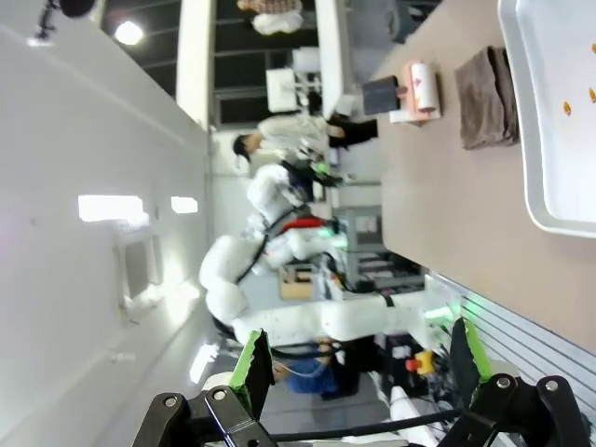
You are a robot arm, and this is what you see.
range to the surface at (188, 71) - 556 cm
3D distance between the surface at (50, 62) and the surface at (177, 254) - 300 cm
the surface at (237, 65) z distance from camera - 588 cm
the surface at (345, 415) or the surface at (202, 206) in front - The surface at (345, 415)
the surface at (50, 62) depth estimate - 159 cm
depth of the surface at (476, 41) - 46 cm
